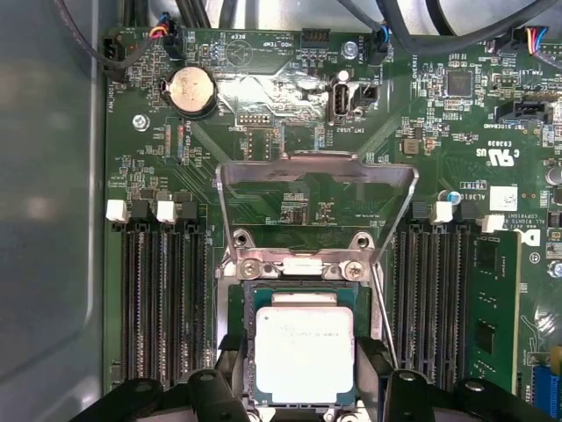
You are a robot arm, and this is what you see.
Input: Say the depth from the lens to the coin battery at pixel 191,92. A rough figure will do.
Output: Around 6 in.
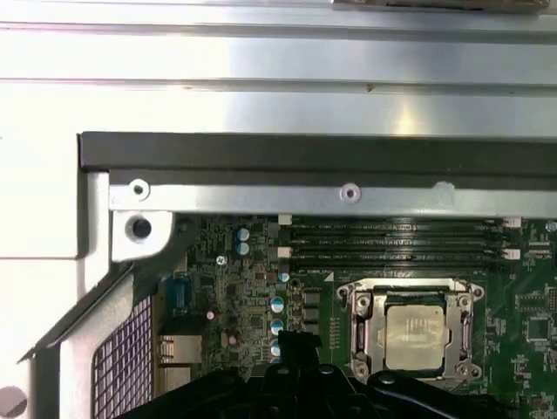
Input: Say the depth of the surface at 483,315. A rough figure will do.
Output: Around 9 in.
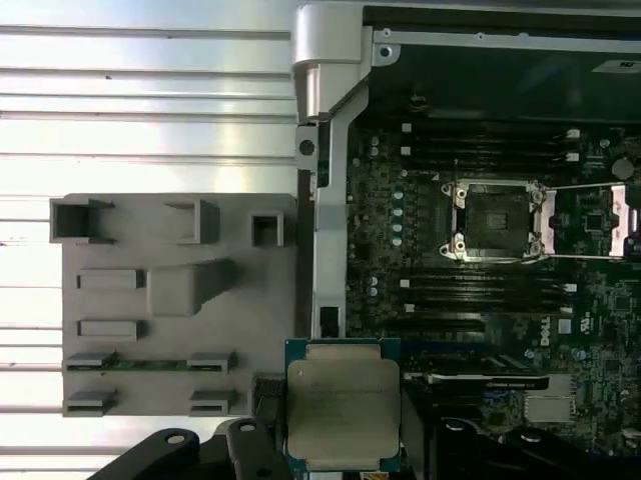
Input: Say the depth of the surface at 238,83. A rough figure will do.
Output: Around 15 in.
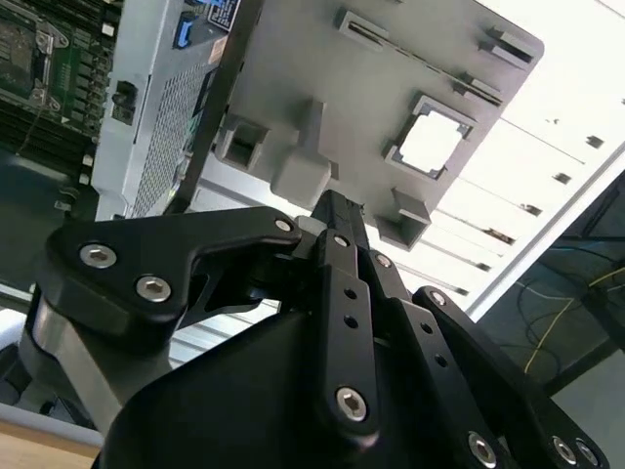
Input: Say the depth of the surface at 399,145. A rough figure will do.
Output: Around 13 in.
